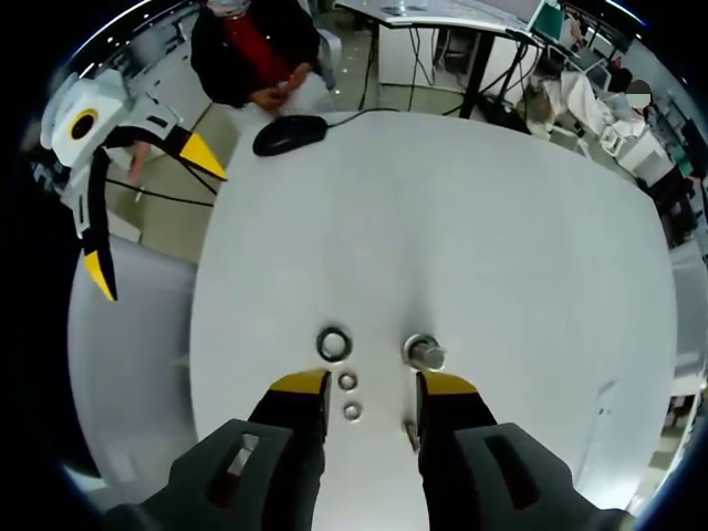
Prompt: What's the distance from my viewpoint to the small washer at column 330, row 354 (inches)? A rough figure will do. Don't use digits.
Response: eight inches

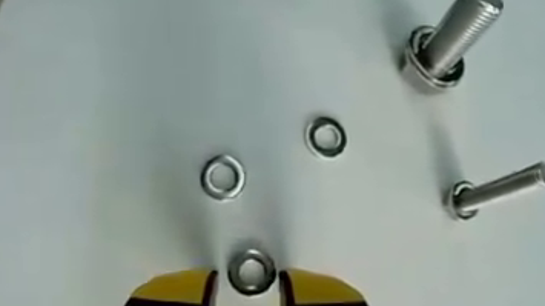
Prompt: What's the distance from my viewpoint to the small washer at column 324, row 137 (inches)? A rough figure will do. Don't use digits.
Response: six inches

